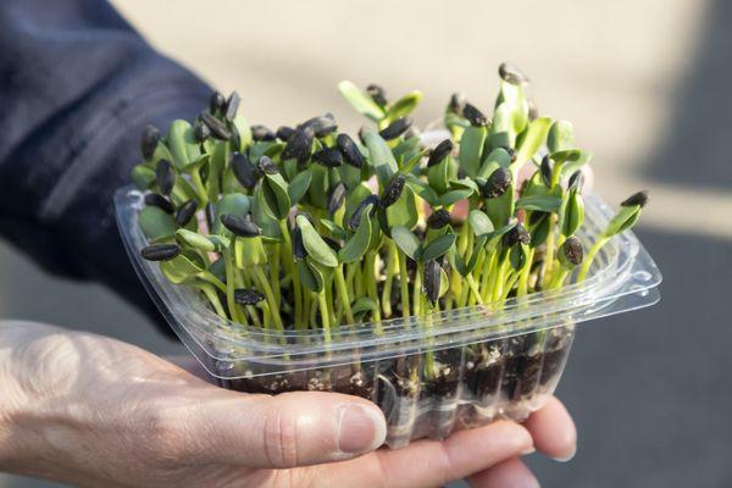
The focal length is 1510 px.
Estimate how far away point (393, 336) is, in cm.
50.9
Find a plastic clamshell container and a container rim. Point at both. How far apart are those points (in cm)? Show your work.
Plastic clamshell container: at (400, 351), depth ≈ 51.0 cm
Container rim: at (397, 332), depth ≈ 50.9 cm
Difference across the image ≈ 0.7 cm
Depth difference = 51.0 - 50.9 = 0.1 cm
Distance = √(difference across the image² + depth difference²) = √(0.7² + 0.1²) = 0.7 cm
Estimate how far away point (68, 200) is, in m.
0.676
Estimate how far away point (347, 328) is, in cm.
51.1
